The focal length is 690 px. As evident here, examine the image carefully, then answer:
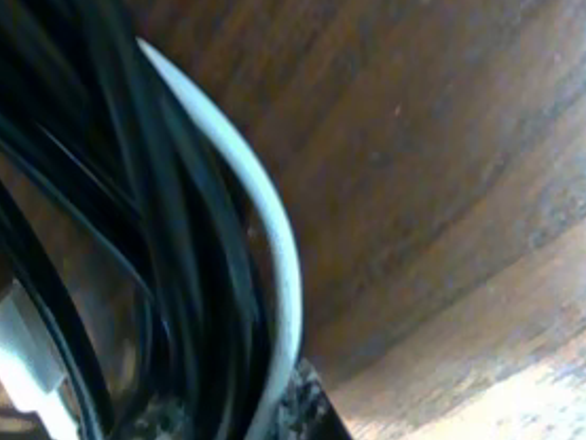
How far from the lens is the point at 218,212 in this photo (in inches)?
3.07

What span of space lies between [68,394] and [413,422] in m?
0.049

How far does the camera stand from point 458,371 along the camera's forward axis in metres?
0.090

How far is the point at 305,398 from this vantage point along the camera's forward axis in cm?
8.2

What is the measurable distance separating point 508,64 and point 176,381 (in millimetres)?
53

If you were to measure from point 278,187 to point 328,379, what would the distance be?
0.030 m

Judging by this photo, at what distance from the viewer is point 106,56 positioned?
2.76 inches

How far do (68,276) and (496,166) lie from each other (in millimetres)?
58

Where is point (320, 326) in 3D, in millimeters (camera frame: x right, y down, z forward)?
(3, 14, 91)

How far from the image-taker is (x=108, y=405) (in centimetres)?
9.8

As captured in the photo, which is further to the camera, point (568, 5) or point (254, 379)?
point (254, 379)

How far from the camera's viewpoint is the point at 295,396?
0.083 metres

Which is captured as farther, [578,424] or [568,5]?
[578,424]

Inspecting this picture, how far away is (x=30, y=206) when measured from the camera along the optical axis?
89mm

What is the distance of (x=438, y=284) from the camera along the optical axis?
0.083 meters

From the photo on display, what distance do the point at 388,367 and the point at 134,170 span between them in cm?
4.2

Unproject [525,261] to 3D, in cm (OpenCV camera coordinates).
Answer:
(2.5, 0.4, 7.9)

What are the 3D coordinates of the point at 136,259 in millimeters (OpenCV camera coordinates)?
(-19, 5, 84)

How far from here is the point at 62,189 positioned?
8.0cm
